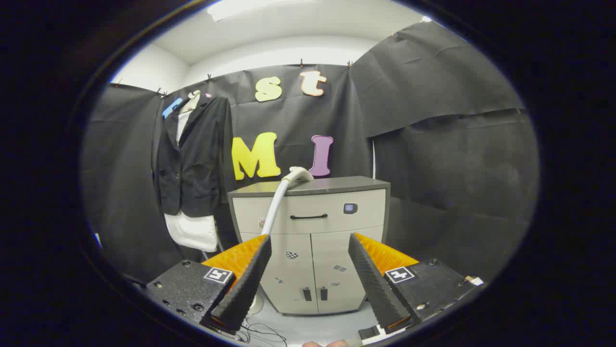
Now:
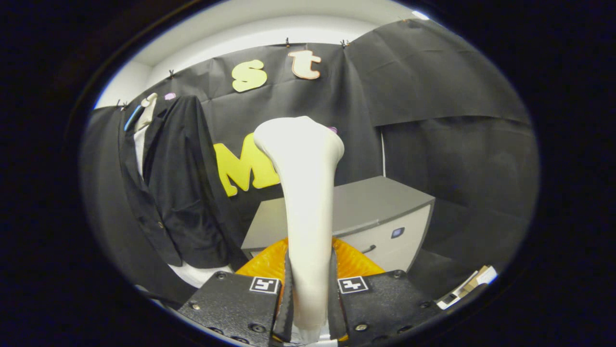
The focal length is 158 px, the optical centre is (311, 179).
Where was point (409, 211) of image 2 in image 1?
[362, 189]
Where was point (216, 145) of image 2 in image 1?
[235, 138]
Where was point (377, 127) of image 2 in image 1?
[369, 139]
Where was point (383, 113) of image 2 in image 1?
[373, 124]
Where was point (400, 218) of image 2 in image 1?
[352, 193]
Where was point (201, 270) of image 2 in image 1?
[191, 219]
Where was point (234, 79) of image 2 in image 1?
[256, 90]
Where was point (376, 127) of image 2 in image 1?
[368, 139]
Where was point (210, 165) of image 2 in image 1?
[226, 142]
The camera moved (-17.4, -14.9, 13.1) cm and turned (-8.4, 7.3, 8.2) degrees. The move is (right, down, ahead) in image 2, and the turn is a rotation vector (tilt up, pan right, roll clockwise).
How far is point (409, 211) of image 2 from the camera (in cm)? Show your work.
In image 1: (362, 189)
Lens distortion: too large to triangulate
Estimated depth: about 35.0 cm
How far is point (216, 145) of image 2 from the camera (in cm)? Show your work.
In image 1: (235, 138)
Lens distortion: too large to triangulate
Estimated depth: about 67.9 cm
